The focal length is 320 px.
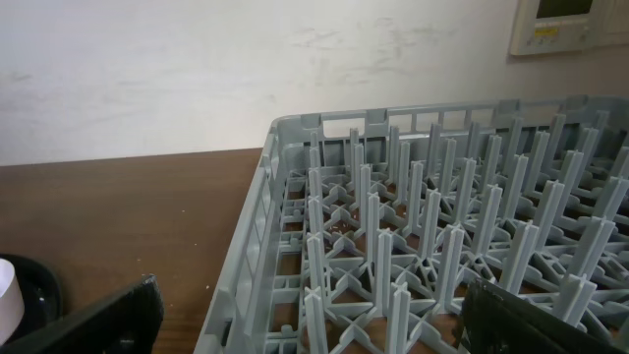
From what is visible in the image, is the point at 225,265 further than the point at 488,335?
Yes

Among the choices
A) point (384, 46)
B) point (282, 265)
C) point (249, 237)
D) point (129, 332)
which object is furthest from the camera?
point (384, 46)

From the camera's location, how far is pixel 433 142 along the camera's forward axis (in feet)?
1.428

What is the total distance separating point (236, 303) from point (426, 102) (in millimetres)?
514

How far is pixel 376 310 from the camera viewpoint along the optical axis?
26.8cm

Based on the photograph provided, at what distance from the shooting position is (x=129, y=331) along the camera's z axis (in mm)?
79

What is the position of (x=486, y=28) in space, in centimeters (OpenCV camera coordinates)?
(29.4, -24.8, 52.9)

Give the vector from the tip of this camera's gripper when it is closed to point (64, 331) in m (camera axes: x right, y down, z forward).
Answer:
(-0.047, -0.005, -0.034)

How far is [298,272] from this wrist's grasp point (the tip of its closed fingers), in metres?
0.242

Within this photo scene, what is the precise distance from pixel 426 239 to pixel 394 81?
0.354m

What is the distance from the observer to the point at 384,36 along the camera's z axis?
53.9 centimetres

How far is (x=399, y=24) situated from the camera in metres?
0.529

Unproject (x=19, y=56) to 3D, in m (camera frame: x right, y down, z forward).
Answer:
(-0.518, -0.211, 0.560)

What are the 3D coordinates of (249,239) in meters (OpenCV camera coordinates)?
(-0.049, 0.050, 0.252)

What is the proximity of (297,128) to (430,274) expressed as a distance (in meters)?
0.276

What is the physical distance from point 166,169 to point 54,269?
0.251 m

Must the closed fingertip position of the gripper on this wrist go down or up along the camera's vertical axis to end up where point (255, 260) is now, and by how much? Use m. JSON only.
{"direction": "down", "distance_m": 0.034}

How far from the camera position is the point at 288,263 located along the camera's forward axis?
340 mm

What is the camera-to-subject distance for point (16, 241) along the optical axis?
429mm

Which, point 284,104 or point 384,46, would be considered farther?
point 284,104

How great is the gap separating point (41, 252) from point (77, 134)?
0.311 meters

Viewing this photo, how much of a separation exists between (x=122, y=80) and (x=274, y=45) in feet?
0.943

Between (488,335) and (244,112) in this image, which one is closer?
(488,335)

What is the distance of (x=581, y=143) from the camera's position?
0.438 meters

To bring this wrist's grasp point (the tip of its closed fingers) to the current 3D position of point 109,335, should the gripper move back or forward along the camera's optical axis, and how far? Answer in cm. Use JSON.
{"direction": "back", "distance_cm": 2.3}

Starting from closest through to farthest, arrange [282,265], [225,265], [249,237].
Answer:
[225,265], [249,237], [282,265]

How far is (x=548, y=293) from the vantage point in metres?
0.269
